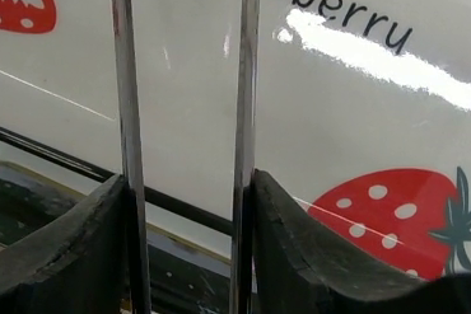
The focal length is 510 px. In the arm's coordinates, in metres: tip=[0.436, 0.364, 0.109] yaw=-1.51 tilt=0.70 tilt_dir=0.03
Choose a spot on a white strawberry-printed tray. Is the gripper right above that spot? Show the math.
White strawberry-printed tray: at (437, 89)
Where the gripper would land: (194, 135)
Offset right in the picture ≈ 0.104 m
Offset up in the picture ≈ 0.018 m
Picture right, in the arm's axes = (cos(yaw), sin(yaw)) = (cos(-1.51), sin(-1.51)) = (0.061, -0.998)
Picture up, in the arm's axes = (-sin(yaw), cos(yaw)) = (0.998, 0.061)
Move = offset right × picture right + offset up × picture up = 0.104 × (0.061, -0.998) + 0.018 × (0.998, 0.061) = (0.024, -0.103) m
Goal = tip + move = (0.436, 0.364) + (0.024, -0.103) = (0.460, 0.261) m
Distance to move = √(0.024² + (-0.103)²) = 0.106 m
Lined up (within 0.02 m)? 0.106 ≥ 0.02, so no
